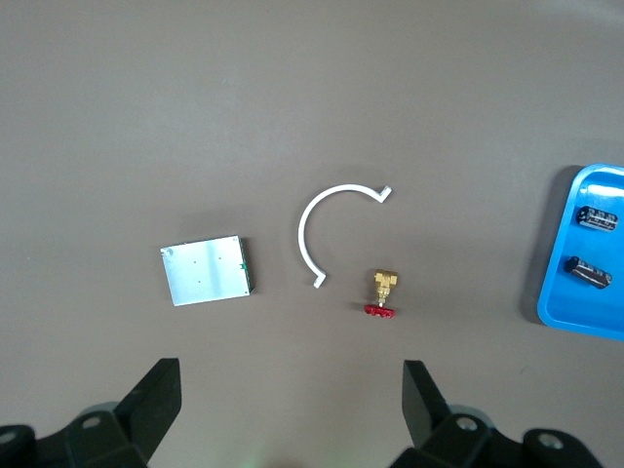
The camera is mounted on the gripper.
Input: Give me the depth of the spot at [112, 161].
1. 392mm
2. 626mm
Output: 2. 626mm
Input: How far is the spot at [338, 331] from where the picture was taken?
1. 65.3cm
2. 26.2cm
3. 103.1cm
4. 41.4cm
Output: 1. 65.3cm
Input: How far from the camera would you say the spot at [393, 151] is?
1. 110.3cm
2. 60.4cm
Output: 2. 60.4cm
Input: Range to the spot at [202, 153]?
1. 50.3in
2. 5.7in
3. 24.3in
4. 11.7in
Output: 3. 24.3in
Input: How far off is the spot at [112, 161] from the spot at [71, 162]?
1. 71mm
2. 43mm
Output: 1. 71mm
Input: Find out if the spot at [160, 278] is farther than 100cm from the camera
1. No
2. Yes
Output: 1. No
